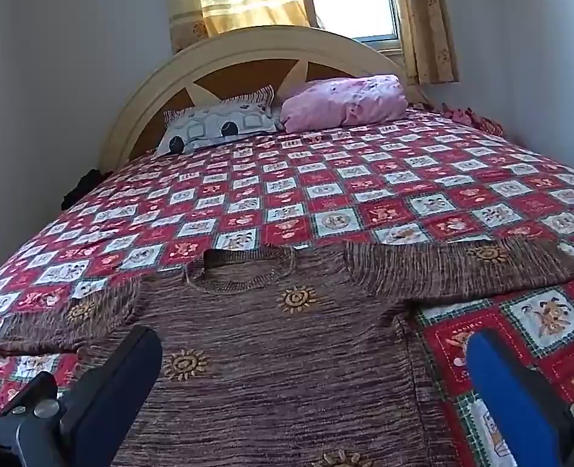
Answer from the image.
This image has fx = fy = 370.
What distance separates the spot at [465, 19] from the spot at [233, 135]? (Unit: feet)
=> approximately 4.8 ft
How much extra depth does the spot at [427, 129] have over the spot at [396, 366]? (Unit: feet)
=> approximately 3.0 ft
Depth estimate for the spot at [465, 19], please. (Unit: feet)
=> approximately 5.4 ft
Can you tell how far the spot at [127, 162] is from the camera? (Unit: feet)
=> approximately 6.2 ft
